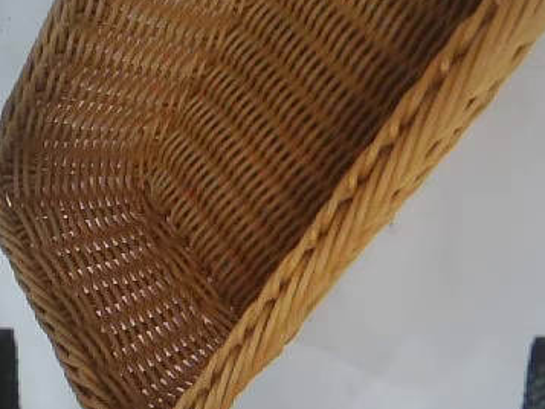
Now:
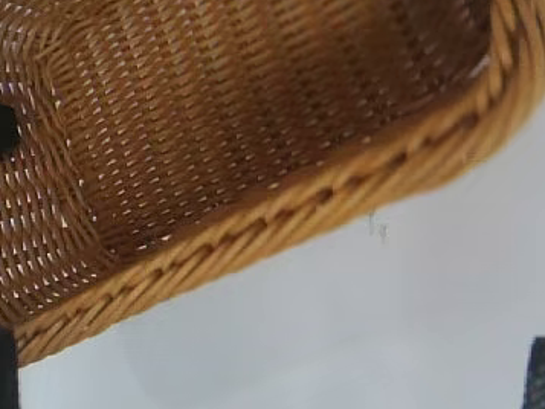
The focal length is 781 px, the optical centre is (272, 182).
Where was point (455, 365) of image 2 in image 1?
[462, 356]
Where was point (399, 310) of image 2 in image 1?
[405, 302]
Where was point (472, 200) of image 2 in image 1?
[479, 191]
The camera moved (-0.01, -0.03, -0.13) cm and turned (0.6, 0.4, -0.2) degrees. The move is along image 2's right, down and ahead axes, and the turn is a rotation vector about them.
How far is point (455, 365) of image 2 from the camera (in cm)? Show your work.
In image 1: (462, 356)
Lens distortion: small
With the camera's turn undone = (462, 356) rotated by (-0.6, -0.4, 0.2) degrees = (456, 365)
Shift in x = 456 − 455 = 1 px, too small to triangulate
Estimated depth ≈ 30.4 cm
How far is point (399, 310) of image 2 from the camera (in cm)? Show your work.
In image 1: (405, 302)
Lens distortion: small
With the camera's turn undone = (405, 302) rotated by (-0.6, -0.4, 0.2) degrees = (399, 311)
Shift in y = 311 − 310 = 1 px, too small to triangulate
Estimated depth ≈ 32.1 cm
